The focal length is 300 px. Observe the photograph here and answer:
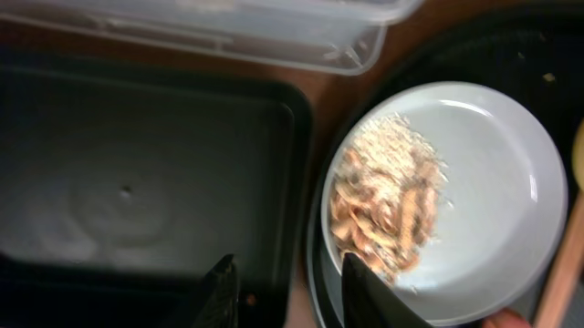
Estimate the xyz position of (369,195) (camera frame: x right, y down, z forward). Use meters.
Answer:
(0.058, 0.023, 0.224)

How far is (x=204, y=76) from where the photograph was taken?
0.218 metres

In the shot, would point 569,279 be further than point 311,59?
Yes

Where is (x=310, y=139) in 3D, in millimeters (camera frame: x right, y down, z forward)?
(13, -19, 226)

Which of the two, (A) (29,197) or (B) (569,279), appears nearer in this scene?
(A) (29,197)

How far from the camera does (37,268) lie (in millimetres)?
234

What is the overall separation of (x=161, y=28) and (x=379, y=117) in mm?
173

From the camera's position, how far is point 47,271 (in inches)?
9.24

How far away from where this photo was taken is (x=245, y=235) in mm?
238

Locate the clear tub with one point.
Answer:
(301, 37)

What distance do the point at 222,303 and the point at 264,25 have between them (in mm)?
198

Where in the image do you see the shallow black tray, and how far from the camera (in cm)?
[138,183], 22.9 cm

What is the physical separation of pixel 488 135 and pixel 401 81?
0.273 feet

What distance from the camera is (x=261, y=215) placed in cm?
23.7

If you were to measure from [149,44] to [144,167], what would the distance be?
0.092m

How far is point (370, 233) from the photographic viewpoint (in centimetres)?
22.5

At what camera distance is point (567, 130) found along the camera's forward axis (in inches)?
9.38

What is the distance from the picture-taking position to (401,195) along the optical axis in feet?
0.747

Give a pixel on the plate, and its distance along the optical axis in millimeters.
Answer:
(493, 183), 239 millimeters
